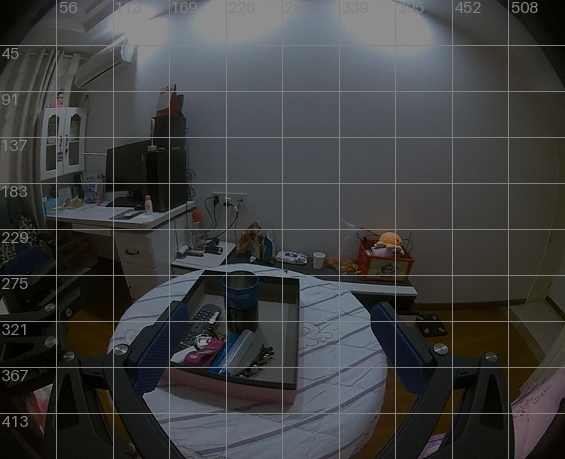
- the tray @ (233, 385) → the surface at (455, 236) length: 172.6 cm
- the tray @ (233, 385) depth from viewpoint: 25.7 cm
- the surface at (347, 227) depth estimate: 136.5 cm
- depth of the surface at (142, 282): 112.3 cm
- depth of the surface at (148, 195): 108.7 cm
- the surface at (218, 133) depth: 127.6 cm
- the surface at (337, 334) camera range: 41.6 cm
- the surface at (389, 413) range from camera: 75.0 cm
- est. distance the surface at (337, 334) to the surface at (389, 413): 89.6 cm
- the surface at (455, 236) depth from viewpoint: 124.0 cm
